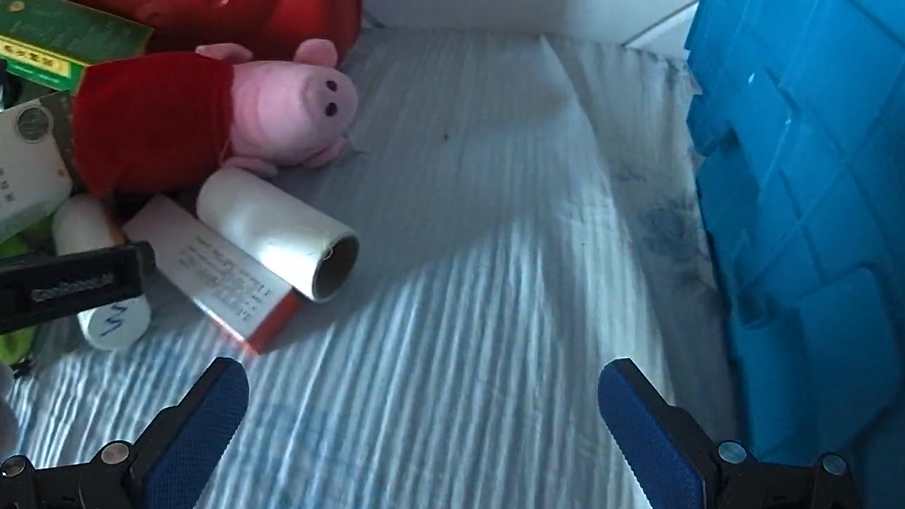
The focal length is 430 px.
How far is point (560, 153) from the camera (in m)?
0.315
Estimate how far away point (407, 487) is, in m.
0.178
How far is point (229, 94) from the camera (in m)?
0.226
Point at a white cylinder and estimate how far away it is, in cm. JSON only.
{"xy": [295, 241], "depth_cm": 21.2}
